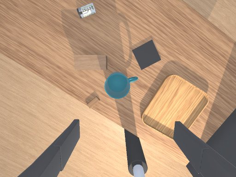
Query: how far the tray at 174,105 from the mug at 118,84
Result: 254 millimeters
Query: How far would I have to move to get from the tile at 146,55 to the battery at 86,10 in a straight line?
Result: 273 millimeters
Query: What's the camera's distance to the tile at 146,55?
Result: 498 millimeters
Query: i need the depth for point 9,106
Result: 1379 millimeters
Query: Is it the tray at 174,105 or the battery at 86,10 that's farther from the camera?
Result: The tray
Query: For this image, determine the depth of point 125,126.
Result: 560 millimeters
